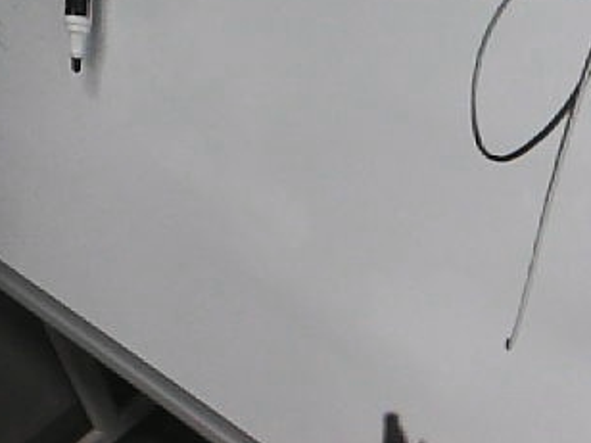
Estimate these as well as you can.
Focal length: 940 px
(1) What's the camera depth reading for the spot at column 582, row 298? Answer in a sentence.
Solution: I'd estimate 388 millimetres.
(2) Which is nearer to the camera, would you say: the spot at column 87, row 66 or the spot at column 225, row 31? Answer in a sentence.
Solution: The spot at column 225, row 31 is closer to the camera.
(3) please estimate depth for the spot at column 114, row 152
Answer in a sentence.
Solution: That's 585 millimetres.
